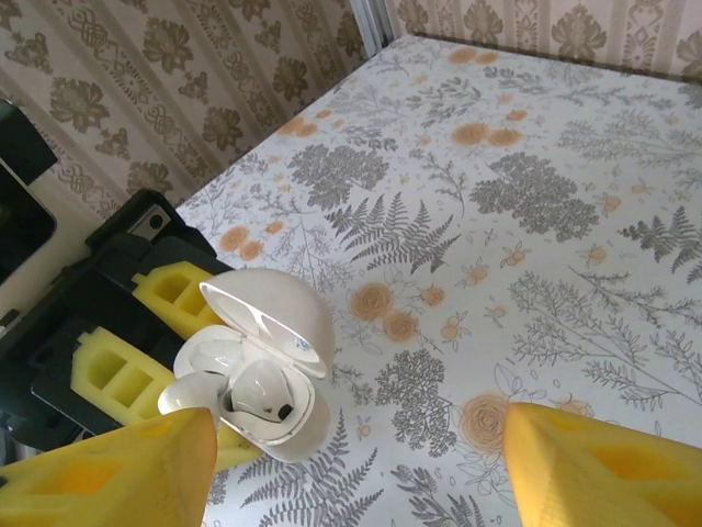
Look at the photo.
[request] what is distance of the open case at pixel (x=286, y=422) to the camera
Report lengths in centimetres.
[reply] 11.0 cm
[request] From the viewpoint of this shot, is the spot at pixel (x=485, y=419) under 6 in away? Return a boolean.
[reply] false
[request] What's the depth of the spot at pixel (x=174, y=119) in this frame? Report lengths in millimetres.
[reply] 633 mm
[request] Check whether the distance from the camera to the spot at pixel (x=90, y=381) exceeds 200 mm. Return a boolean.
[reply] false
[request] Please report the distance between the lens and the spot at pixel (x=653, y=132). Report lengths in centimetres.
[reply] 40.5 cm
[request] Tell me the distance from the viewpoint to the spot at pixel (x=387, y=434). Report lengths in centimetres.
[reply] 31.7 cm
